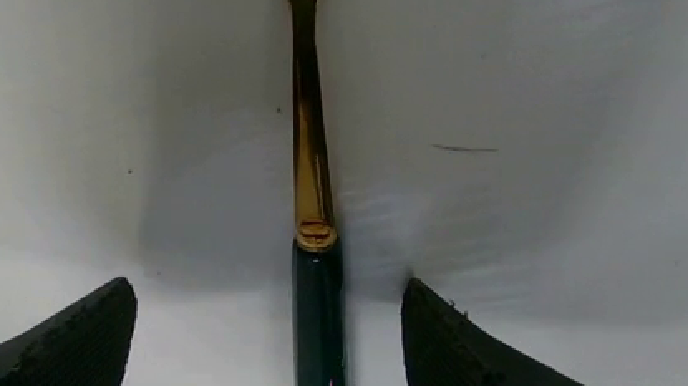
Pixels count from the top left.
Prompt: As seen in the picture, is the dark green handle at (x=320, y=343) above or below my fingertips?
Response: In the picture, the dark green handle at (x=320, y=343) is below the fingertips.

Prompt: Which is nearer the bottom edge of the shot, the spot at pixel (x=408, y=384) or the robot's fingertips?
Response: The spot at pixel (x=408, y=384) is closer to the bottom edge than the robot's fingertips.

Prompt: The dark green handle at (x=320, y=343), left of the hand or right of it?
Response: Going by the photo, right.

